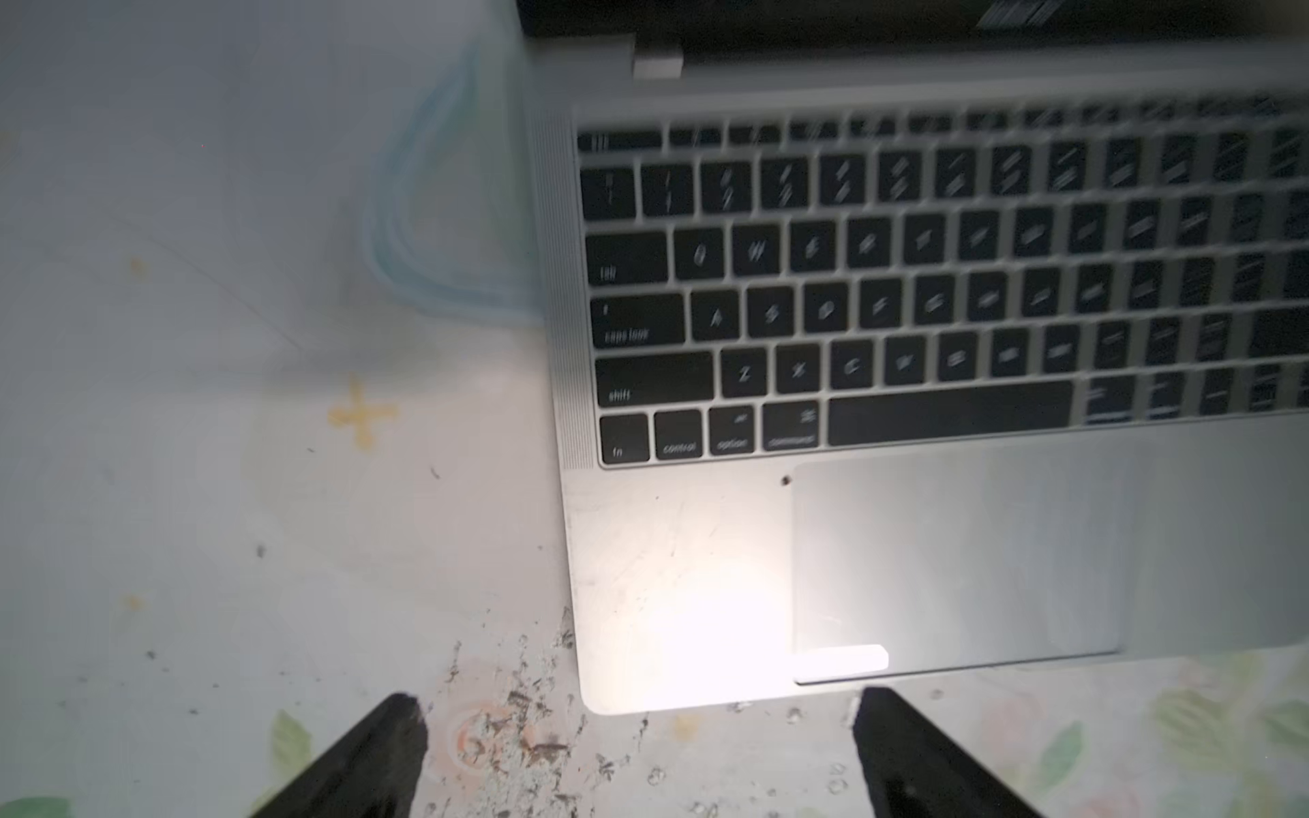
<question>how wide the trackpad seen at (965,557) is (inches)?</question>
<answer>approximately 3.5in</answer>
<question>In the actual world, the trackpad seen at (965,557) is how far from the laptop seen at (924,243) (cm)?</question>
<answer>approximately 11.3cm</answer>
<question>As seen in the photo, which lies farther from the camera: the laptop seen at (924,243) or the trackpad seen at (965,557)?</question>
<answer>the trackpad</answer>
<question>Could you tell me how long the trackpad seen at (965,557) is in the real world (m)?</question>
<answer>approximately 0.137m</answer>
